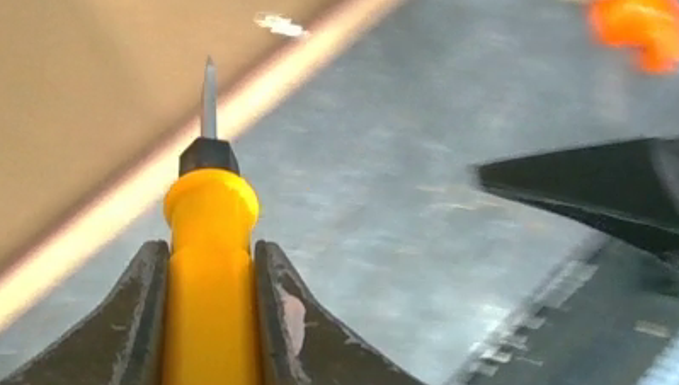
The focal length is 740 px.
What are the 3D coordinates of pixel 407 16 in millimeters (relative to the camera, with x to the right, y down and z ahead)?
(37, -101, 430)

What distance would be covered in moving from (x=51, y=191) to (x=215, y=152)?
194mm

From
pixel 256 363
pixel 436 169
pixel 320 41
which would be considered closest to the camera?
pixel 256 363

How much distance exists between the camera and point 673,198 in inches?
9.94

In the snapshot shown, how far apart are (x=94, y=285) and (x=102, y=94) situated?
0.298ft

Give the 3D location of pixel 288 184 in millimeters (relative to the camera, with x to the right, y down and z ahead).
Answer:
(-28, -4, 394)

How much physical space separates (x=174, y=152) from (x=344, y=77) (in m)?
0.113

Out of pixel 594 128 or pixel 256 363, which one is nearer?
pixel 256 363

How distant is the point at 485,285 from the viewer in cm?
47.6

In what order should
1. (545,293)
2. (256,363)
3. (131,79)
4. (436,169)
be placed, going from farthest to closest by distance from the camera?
(545,293), (436,169), (131,79), (256,363)

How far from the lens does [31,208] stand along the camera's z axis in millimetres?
315

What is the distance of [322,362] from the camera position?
0.288 feet

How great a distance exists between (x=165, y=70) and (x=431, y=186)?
0.179 meters

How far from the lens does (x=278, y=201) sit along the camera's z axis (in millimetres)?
391

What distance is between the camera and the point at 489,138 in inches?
18.51

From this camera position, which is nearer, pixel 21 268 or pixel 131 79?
pixel 21 268

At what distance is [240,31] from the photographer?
0.362 metres

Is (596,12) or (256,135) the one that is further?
(596,12)

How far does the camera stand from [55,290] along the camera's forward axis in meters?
0.329

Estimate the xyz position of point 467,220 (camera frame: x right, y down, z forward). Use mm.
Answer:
(75, 17, 464)

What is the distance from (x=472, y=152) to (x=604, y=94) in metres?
0.122

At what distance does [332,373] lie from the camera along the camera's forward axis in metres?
0.085

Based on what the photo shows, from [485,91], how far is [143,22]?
0.729ft
